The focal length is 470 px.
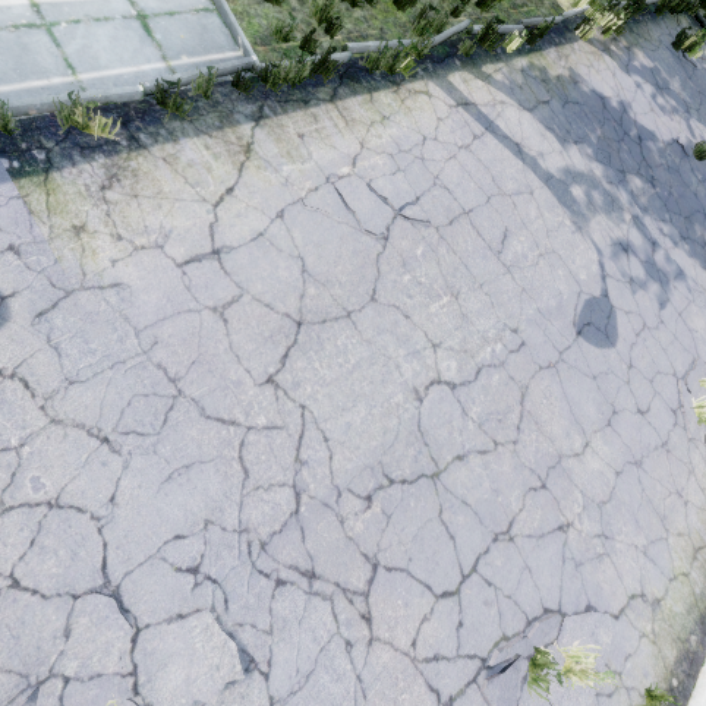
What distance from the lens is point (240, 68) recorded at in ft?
17.0

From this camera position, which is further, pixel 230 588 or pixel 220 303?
pixel 220 303

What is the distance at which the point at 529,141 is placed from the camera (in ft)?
25.3

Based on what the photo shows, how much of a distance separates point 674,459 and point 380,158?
599cm

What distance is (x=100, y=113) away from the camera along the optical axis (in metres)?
4.33

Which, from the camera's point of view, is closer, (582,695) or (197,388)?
(197,388)

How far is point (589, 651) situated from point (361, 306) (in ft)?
14.5

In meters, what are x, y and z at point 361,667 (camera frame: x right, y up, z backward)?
(0.05, -2.68, -4.34)

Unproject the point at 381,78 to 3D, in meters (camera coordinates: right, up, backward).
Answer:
(0.40, 3.96, -6.41)

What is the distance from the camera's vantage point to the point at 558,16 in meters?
9.15

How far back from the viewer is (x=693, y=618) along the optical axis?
652 cm

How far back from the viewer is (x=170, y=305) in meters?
4.24

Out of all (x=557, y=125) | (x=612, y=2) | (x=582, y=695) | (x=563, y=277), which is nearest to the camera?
(x=582, y=695)

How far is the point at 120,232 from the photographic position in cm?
417

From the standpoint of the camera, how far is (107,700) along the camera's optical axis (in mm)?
3425

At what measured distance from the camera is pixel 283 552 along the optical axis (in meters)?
4.24

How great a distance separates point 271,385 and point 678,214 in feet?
30.2

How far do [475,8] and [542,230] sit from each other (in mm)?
4482

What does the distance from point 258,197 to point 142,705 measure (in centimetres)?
450

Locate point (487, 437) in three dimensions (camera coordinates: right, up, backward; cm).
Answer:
(153, -94, -566)

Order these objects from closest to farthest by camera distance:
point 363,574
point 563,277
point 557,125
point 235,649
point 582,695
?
point 235,649 → point 363,574 → point 582,695 → point 563,277 → point 557,125

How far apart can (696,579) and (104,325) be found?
7.85 meters

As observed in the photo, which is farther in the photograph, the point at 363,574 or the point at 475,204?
the point at 475,204
